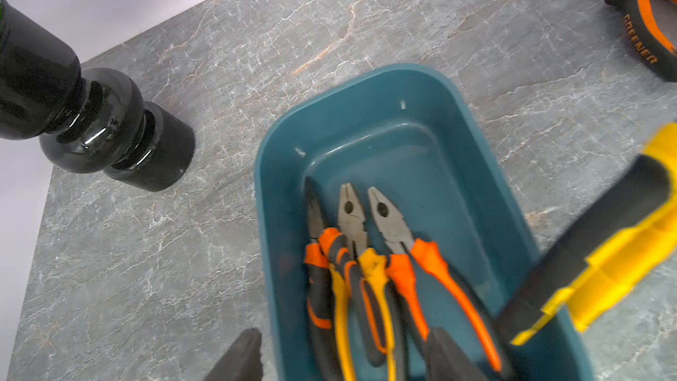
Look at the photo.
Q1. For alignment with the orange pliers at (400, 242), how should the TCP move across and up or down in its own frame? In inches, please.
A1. Aligning the claw with the orange pliers at (400, 242) in the gripper's frame takes 2.0 in right and 2.2 in down.

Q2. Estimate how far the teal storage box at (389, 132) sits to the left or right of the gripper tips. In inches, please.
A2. In the left-right direction, the teal storage box at (389, 132) is displaced from the claw by 2.0 in right.

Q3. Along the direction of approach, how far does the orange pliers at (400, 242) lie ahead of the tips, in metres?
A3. Projected onto the approach axis, the distance from the fingertips to the orange pliers at (400, 242) comes to 0.122 m.

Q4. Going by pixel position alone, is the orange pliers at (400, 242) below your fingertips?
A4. No.

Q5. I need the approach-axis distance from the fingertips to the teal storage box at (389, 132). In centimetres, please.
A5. Projected onto the approach axis, the distance from the fingertips to the teal storage box at (389, 132) comes to 20.4 cm.

